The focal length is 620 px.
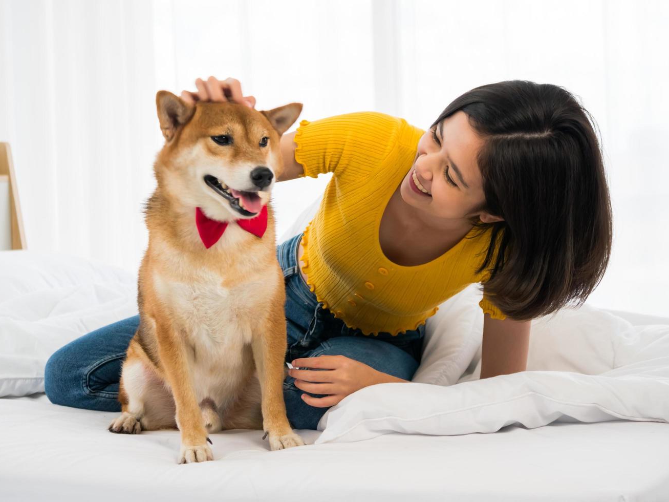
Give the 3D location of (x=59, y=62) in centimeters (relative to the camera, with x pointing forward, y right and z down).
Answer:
(414, -184, -126)

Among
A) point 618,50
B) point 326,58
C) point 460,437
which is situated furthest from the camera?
point 326,58

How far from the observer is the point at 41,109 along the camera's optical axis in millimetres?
4184

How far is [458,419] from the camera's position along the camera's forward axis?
1139mm

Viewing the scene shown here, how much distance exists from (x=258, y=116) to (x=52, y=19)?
3.60 metres

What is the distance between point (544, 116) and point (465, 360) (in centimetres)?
67

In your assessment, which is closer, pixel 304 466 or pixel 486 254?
pixel 304 466

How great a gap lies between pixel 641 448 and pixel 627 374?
0.36m

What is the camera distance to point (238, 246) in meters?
1.23

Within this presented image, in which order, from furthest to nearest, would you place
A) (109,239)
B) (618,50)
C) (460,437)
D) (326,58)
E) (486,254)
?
(109,239) > (326,58) > (618,50) > (486,254) > (460,437)

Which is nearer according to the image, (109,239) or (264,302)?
(264,302)

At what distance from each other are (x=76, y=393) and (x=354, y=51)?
258 cm

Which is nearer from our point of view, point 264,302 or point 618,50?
point 264,302

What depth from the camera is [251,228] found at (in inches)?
48.5

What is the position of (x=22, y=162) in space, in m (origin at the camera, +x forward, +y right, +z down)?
(4.25, -2.14, -0.61)

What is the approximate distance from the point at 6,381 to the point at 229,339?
2.51 ft

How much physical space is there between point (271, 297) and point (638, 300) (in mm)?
2261

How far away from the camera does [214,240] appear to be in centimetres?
121

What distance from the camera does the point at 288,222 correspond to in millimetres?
3768

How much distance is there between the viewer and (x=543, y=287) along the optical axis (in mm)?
1286

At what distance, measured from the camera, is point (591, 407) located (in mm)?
1157

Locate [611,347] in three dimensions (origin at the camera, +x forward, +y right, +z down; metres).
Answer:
(1.54, 0.69, 0.24)

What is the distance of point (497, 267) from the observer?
1.37 meters
